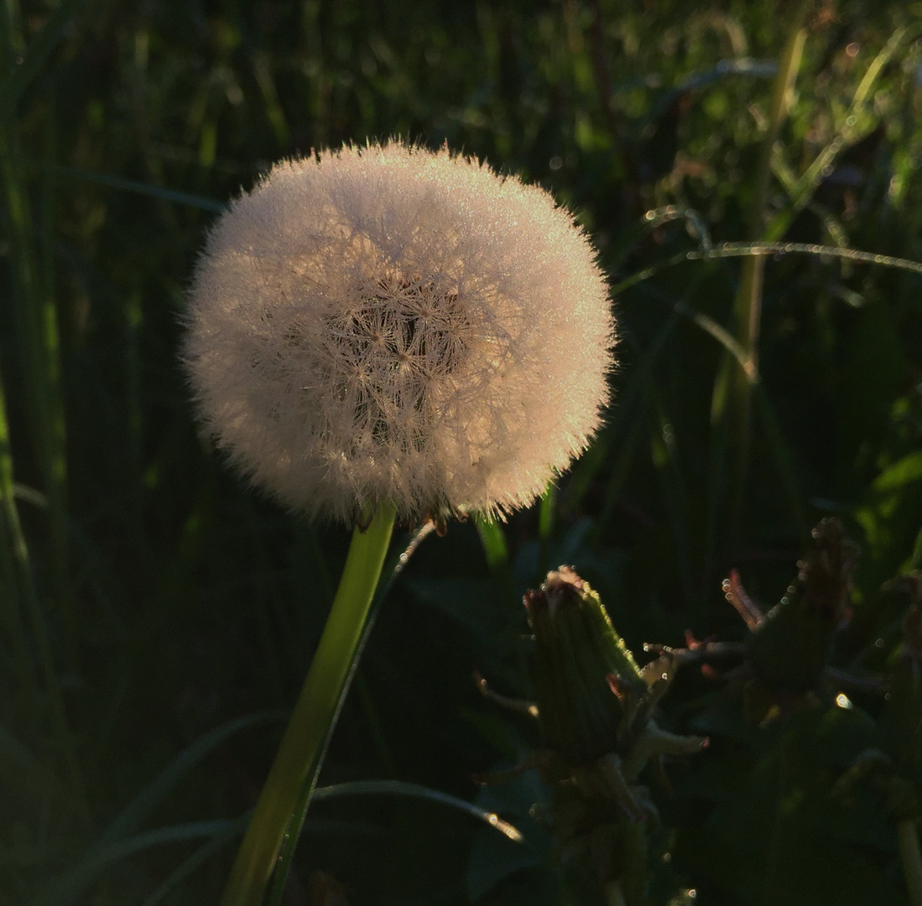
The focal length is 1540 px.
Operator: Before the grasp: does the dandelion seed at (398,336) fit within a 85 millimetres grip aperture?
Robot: yes
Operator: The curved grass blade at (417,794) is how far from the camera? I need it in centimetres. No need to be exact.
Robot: 18
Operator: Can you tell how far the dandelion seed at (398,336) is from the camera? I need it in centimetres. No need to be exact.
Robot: 15
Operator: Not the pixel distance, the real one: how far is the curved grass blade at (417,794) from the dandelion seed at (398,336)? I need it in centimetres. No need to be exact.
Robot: 6
